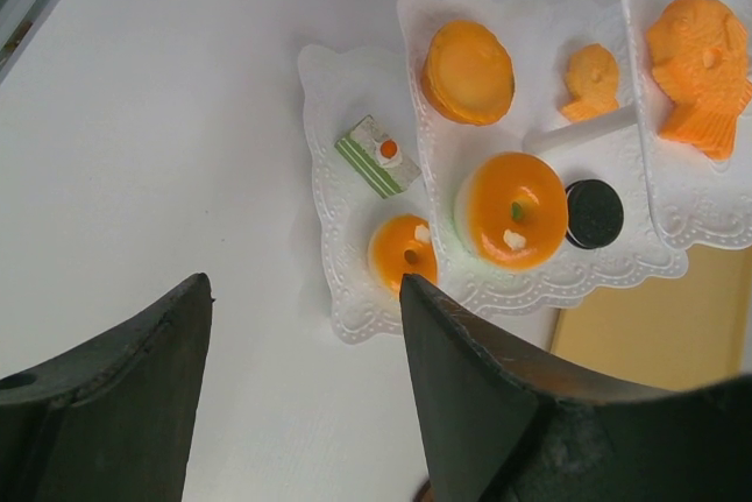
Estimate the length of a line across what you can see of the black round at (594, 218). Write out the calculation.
Actual span ≈ 4.5 cm
Edge pixels: (594, 179), (594, 248)
Span in pixels = 248 - 179 = 69 px
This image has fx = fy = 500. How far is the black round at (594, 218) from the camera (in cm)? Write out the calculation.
Distance from the camera = focal length × actual span / span in pixels = 500 × 4.5 / 69 = 32.6 cm
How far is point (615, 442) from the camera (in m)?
0.049
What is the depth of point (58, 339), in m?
0.347
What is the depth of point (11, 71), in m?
0.368
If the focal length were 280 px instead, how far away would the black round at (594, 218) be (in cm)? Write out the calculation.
Distance from the camera = focal length × actual span / span in pixels = 280 × 4.5 / 69 = 18.3 cm
